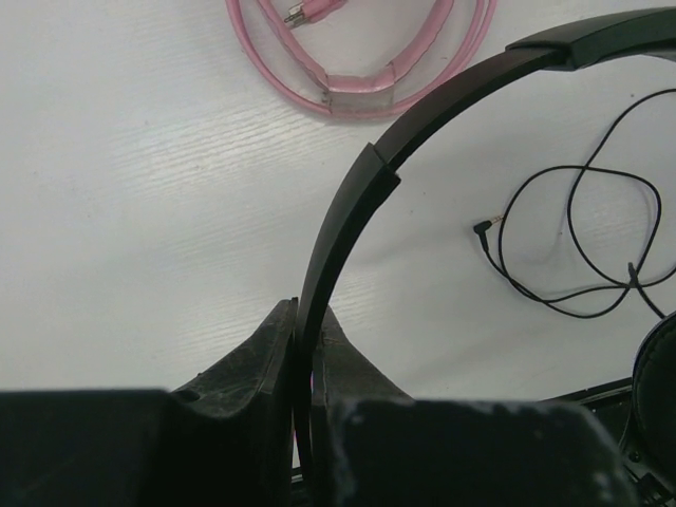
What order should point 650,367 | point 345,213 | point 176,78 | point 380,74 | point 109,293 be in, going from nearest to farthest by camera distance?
point 345,213
point 650,367
point 380,74
point 176,78
point 109,293

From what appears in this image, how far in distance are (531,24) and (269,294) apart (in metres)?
0.289

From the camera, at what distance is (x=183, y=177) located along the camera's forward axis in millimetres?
352

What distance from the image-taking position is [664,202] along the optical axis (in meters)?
0.383

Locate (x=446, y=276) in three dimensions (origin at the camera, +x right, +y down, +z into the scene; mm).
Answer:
(89, 19, 381)

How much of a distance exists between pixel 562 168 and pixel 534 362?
0.166 meters

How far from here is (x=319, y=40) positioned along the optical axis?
34.1cm

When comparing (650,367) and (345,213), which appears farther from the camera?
(650,367)

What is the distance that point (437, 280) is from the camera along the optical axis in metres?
0.382

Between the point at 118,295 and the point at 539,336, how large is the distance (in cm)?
35.5

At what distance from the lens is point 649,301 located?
397mm

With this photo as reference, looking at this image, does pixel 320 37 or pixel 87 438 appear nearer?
pixel 87 438

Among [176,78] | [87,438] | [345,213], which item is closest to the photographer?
[87,438]

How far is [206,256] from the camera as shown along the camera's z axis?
1.197ft

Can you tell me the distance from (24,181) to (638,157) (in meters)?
0.486

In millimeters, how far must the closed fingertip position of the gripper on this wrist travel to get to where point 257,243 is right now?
225

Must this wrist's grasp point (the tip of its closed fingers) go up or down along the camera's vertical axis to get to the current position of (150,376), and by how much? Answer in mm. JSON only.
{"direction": "down", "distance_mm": 86}

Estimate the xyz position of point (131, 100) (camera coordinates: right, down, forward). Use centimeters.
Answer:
(-15.6, -11.5, 33.9)

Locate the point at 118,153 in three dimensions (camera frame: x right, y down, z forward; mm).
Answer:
(-168, -77, 346)

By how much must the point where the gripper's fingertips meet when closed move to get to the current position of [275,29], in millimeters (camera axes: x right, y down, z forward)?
(-33, -169, 158)

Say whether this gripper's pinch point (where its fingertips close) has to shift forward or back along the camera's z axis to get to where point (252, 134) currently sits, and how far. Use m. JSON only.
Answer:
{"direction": "forward", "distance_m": 0.201}

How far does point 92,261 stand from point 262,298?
0.139 metres

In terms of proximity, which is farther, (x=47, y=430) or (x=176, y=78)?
(x=176, y=78)

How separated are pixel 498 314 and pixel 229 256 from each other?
229 millimetres

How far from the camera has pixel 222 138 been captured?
34.9 cm

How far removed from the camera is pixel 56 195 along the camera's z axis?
348mm

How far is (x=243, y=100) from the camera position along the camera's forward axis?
0.345 m
